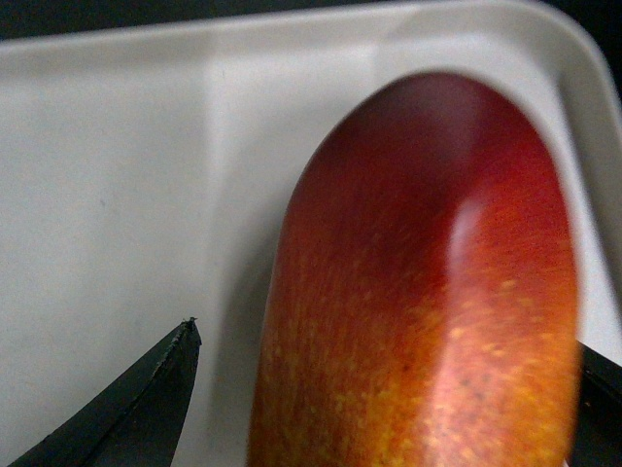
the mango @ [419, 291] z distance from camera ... 58 mm.
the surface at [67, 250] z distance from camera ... 115 mm.
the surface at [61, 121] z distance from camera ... 122 mm.
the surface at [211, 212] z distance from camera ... 118 mm.
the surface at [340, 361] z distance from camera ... 61 mm.
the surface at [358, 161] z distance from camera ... 68 mm.
